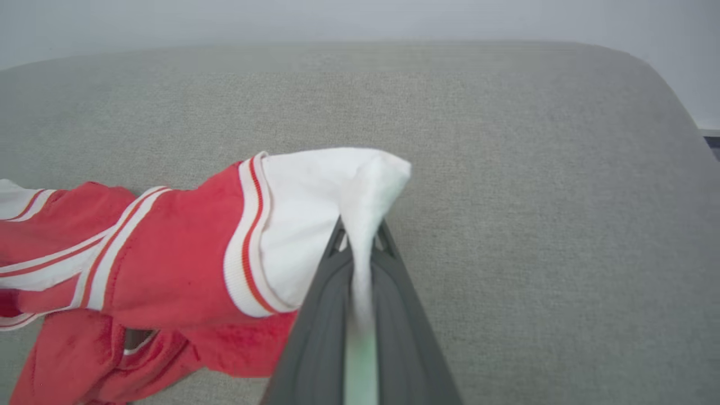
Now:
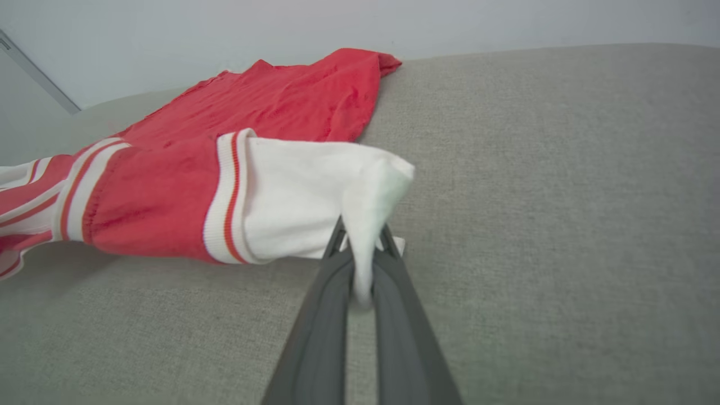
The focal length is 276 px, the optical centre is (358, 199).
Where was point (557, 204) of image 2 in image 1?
[455, 222]
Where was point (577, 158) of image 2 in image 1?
[479, 178]
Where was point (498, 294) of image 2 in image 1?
hidden
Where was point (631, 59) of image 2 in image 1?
[552, 65]
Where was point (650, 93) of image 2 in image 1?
[556, 108]
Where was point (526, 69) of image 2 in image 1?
[457, 73]
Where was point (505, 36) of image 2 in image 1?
[453, 14]
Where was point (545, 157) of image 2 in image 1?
[453, 175]
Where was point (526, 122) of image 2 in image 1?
[445, 137]
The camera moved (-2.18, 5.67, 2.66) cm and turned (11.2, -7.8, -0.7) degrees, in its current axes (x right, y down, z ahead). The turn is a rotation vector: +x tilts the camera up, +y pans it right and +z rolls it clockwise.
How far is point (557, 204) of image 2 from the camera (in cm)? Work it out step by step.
Same point in image 1: (455, 222)
Lens distortion: small
With the camera's turn undone = (455, 222) rotated by (-11.2, 7.8, 0.7) degrees = (504, 283)
Shift in y = 283 - 204 = 79 px
Pixels from centre = 283 - 199 = 84 px
Depth = (focal length · move down - pixels from centre · move ahead) / shift = (276 · 5.67 - 84 · 2.66) / 79 = (1564.92 - 223.44) / 79 = 1341.48 / 79 = 17.0 cm
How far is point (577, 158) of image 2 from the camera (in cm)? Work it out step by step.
Same point in image 1: (479, 178)
Lens distortion: small
With the camera's turn undone = (479, 178) rotated by (-11.2, 7.8, 0.7) degrees = (528, 235)
Shift in y = 235 - 158 = 77 px
Pixels from centre = 235 - 199 = 36 px
Depth = (focal length · move down - pixels from centre · move ahead) / shift = (276 · 5.67 - 36 · 2.66) / 77 = (1564.92 - 95.76) / 77 = 1469.16 / 77 = 19.1 cm
